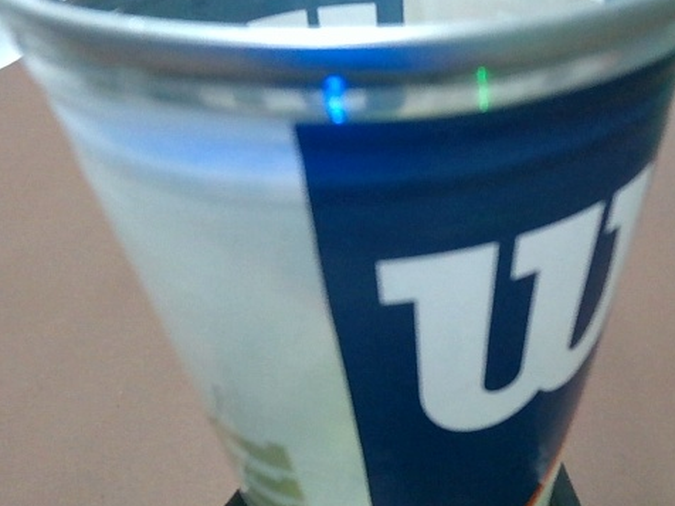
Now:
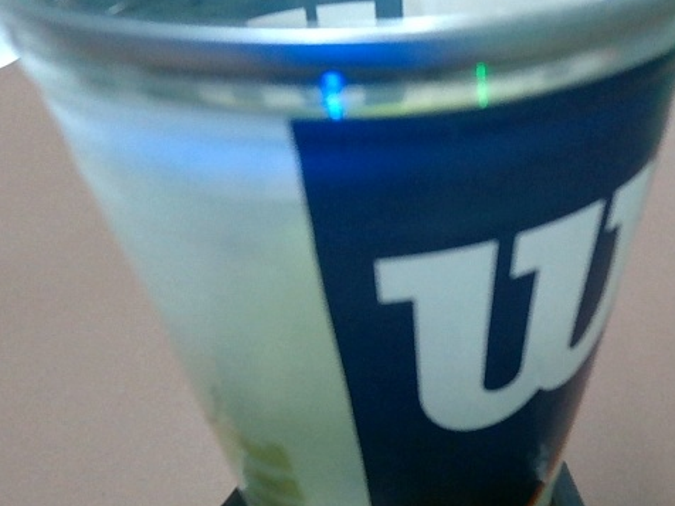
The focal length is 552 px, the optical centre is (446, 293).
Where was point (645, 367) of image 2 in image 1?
[645, 368]
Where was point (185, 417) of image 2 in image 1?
[186, 418]
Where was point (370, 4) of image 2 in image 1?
[371, 7]
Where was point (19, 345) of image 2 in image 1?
[20, 346]
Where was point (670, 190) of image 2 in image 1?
[669, 191]
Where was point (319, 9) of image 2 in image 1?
[321, 11]
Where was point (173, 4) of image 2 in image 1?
[177, 12]
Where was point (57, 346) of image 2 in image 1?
[58, 347]
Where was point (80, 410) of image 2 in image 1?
[81, 411]
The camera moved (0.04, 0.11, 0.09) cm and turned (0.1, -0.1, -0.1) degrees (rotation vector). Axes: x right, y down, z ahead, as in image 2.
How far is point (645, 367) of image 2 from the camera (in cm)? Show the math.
In image 1: (645, 368)
Lens distortion: small
Corrected for the turn = (645, 368) rotated by (-0.1, 0.1, 0.1) degrees = (646, 369)
Disparity in y = 369 − 367 = 2 px, too small to triangulate
Depth by eye ≈ 28.1 cm
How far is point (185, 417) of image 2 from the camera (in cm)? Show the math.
In image 1: (186, 418)
Lens distortion: small
Corrected for the turn = (186, 418) rotated by (-0.1, 0.1, 0.1) degrees = (187, 418)
Disparity in x = 187 − 185 = 2 px, too small to triangulate
Depth by eye ≈ 25.9 cm
